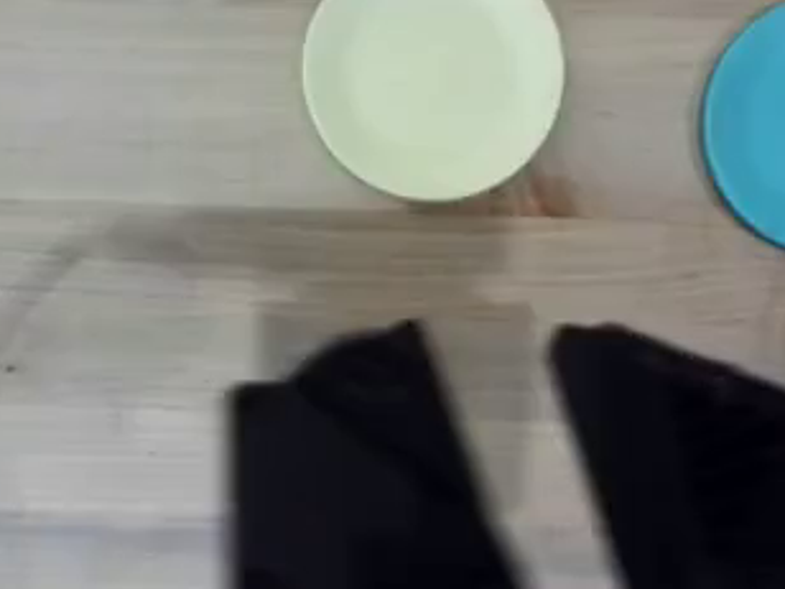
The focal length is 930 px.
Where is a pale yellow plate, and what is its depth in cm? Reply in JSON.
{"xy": [434, 42], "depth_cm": 41.6}
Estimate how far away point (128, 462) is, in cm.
41.3
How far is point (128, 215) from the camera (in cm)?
41.5
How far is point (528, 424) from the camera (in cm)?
41.3
